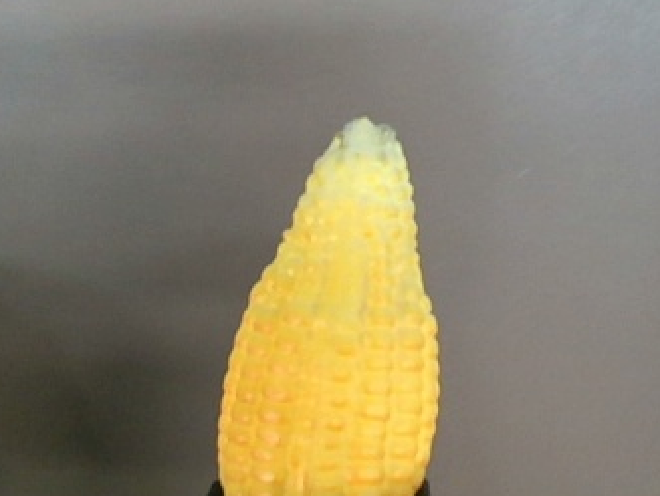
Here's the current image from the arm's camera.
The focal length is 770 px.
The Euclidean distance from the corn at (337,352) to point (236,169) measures 249 millimeters.
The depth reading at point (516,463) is 400 millimeters.
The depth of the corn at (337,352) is 137 millimeters.
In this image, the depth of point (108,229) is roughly 394 millimeters.
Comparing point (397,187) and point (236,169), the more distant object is point (236,169).
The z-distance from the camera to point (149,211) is 388 millimeters.
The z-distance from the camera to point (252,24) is 354 millimeters.
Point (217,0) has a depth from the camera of 353 millimeters.
